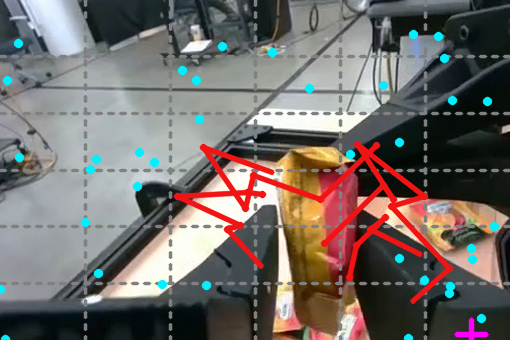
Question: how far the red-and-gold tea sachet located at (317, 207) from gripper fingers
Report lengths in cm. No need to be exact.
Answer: 2 centimeters.

